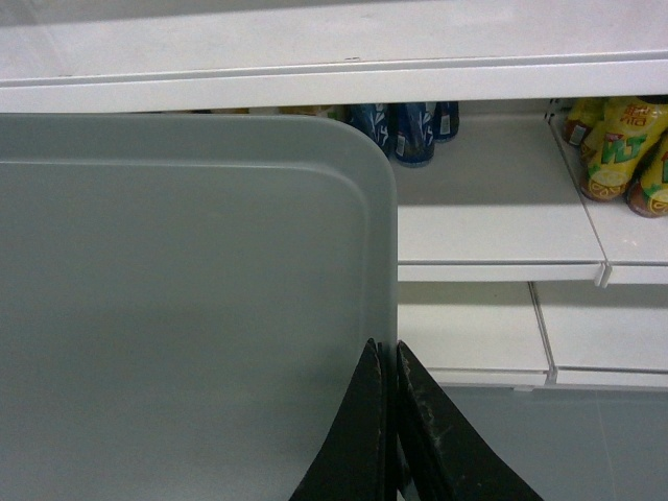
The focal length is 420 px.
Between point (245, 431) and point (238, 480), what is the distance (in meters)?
0.011

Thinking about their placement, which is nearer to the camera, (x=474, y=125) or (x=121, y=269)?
(x=121, y=269)

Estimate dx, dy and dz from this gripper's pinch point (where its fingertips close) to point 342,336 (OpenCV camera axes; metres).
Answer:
(-0.009, -0.002, 0.013)

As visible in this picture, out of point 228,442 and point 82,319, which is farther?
point 82,319

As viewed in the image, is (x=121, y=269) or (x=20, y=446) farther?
(x=121, y=269)

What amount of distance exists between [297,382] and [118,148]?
112 mm

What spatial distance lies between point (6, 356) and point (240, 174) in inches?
3.43

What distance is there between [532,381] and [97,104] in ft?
2.678

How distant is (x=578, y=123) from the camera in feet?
2.370

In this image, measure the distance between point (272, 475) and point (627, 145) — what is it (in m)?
0.673

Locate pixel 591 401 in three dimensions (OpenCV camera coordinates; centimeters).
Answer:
(54.0, 30.8, 89.6)

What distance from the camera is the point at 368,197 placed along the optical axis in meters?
0.144

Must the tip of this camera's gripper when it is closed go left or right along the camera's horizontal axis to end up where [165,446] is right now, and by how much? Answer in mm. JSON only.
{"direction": "left", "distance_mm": 51}

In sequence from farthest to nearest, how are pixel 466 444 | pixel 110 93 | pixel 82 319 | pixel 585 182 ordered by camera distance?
pixel 585 182 → pixel 110 93 → pixel 82 319 → pixel 466 444

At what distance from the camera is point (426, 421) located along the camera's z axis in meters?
0.072

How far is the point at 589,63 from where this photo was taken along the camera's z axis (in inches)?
14.70

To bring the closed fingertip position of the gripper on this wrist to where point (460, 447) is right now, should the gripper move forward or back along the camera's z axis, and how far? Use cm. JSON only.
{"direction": "back", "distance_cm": 3.5}

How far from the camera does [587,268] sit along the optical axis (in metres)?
0.606

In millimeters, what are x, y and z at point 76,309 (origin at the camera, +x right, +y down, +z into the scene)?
(-77, 15, 121)

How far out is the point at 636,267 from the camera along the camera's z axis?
1.951 ft

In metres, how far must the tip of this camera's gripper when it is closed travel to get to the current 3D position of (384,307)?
0.012

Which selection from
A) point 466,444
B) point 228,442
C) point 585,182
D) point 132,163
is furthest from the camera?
point 585,182

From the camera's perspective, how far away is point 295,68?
0.399 m

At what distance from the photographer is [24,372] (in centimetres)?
11.2

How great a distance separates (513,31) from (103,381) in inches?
18.12

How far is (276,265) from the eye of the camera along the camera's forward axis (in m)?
0.127

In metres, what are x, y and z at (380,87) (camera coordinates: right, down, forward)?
(0.037, -0.166, 0.399)
